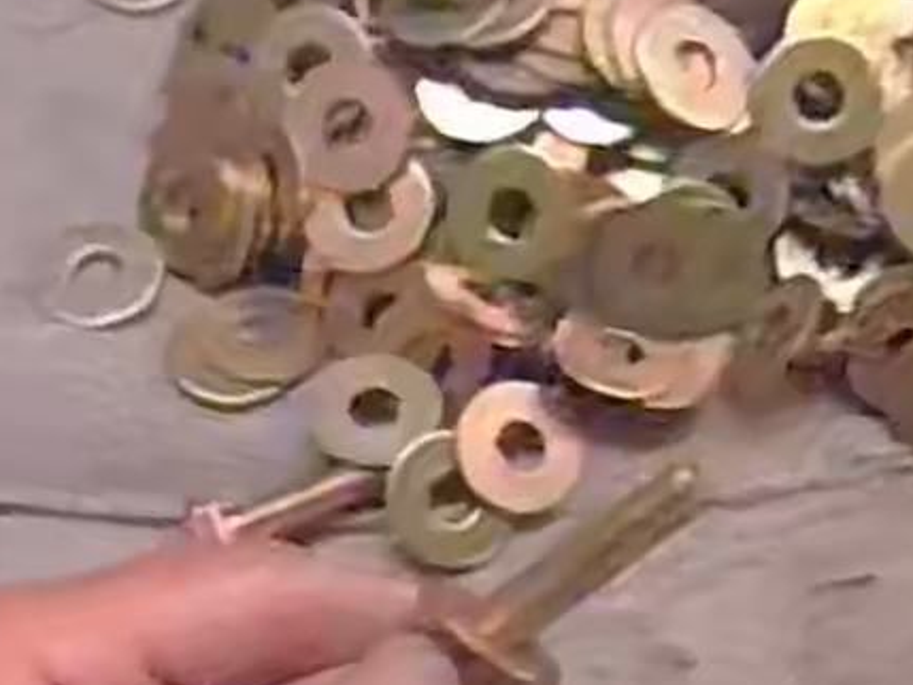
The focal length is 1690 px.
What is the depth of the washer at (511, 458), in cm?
26.6
